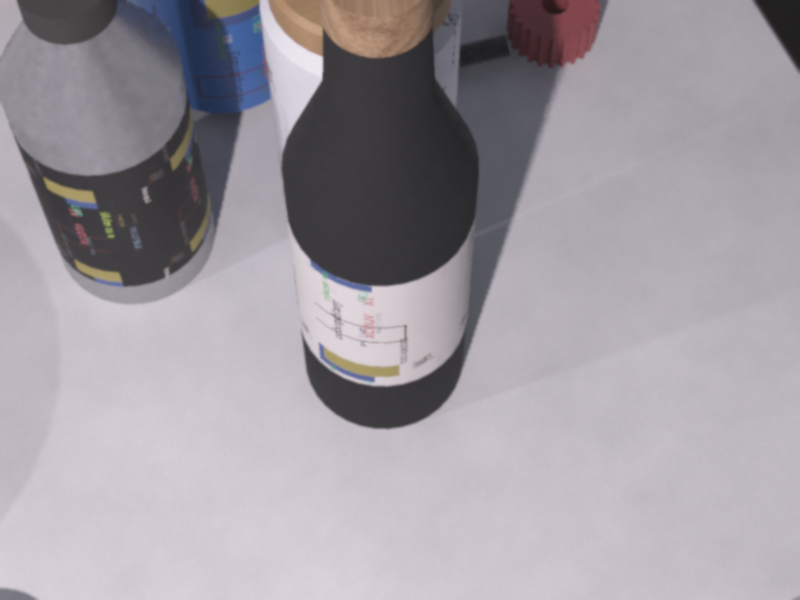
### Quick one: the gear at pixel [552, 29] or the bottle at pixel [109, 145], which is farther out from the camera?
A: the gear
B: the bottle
A

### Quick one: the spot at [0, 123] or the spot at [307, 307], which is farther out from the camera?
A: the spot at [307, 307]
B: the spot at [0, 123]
B

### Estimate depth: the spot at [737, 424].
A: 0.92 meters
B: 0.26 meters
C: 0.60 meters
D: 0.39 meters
C

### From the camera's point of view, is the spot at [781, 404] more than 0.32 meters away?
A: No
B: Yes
B

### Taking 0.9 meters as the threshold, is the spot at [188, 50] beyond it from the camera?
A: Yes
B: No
B

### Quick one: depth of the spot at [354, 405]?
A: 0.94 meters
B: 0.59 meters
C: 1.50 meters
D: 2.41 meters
B

